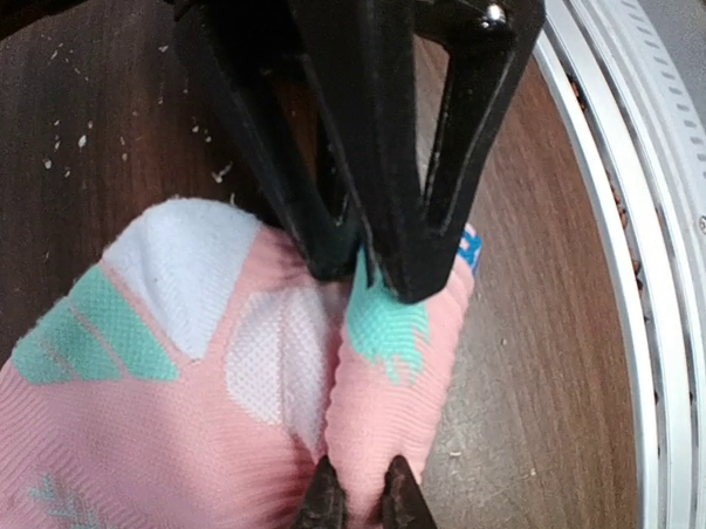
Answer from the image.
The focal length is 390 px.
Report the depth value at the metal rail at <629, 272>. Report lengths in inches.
5.5 in

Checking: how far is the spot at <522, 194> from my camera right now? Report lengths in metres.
0.134 m

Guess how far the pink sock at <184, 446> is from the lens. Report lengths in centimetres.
8.9 cm

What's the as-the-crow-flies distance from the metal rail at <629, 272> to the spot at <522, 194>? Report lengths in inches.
2.4 in

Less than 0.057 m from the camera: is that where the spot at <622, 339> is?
no

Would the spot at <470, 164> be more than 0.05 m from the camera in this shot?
yes

